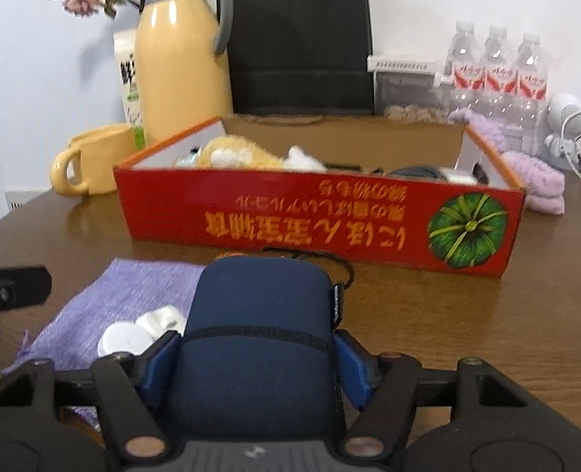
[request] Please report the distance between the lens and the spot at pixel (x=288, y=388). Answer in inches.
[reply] 4.1 in
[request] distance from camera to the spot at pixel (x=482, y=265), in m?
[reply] 0.248 m
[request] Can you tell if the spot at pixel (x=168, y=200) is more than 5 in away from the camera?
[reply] Yes
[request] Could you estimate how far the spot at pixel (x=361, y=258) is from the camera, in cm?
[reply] 27.3 cm
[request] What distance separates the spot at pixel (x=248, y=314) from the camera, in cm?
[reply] 13.0 cm
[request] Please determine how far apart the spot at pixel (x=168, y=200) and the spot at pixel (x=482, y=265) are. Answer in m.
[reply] 0.248 m
